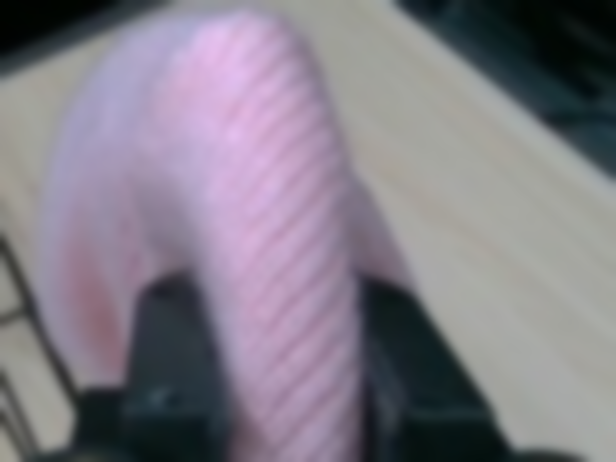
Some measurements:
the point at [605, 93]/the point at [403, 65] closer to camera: the point at [403, 65]
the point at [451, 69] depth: 64 cm
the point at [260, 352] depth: 8 cm
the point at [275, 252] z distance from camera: 8 cm
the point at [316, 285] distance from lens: 8 cm
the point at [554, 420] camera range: 47 cm
